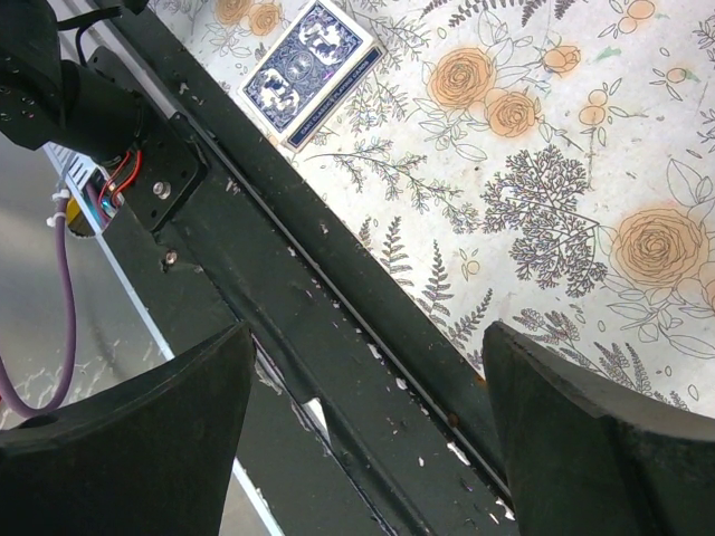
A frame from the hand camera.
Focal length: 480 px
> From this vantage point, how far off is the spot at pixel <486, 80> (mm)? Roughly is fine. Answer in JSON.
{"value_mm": 283}
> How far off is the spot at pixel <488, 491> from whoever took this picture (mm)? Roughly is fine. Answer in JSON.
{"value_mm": 244}
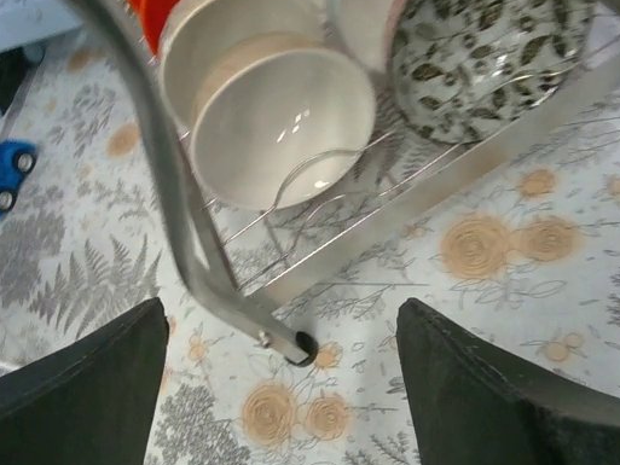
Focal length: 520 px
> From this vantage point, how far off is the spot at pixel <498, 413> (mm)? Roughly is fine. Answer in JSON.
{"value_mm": 81}
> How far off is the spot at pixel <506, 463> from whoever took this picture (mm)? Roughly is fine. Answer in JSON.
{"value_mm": 78}
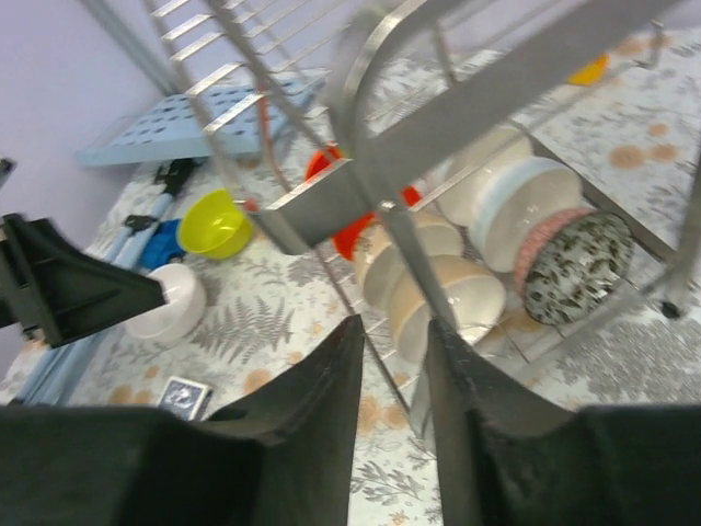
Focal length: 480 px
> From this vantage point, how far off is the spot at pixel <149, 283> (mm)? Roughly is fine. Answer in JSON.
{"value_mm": 405}
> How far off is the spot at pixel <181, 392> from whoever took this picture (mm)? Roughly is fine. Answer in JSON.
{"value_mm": 603}
